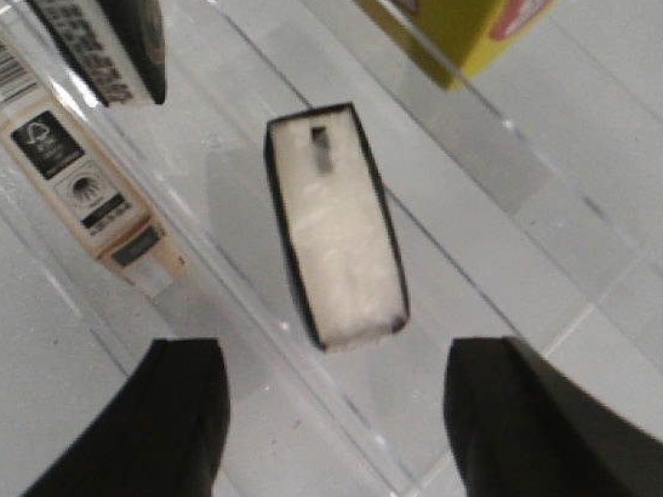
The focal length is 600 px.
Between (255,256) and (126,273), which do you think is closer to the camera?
(126,273)

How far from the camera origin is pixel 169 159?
0.288 meters

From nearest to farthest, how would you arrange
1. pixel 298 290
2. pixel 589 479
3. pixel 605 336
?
pixel 589 479
pixel 298 290
pixel 605 336

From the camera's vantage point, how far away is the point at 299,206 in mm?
137

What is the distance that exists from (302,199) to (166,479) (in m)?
0.074

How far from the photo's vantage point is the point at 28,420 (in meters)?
0.259

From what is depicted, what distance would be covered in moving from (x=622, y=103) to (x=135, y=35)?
26.2 cm

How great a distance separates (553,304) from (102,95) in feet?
0.731

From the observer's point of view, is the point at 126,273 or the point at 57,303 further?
the point at 57,303

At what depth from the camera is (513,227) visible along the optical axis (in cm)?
30.2

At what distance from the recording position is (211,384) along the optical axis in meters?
0.102

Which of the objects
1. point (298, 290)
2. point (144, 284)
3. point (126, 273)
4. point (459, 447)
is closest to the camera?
point (459, 447)

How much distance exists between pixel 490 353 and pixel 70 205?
146mm

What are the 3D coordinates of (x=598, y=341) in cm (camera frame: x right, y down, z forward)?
(12.8, 4.4, 29.3)

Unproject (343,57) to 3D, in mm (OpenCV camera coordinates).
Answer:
(6, -102, 315)

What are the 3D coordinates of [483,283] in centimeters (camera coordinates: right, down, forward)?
(7.4, 1.7, 29.4)

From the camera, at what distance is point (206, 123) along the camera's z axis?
295 millimetres

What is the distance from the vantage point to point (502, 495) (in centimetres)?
7.9

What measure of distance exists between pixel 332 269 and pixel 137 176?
17.9 cm

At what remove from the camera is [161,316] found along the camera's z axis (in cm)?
27.4

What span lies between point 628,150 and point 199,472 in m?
0.302

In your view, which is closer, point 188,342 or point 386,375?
point 188,342

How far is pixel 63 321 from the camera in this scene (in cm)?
27.0
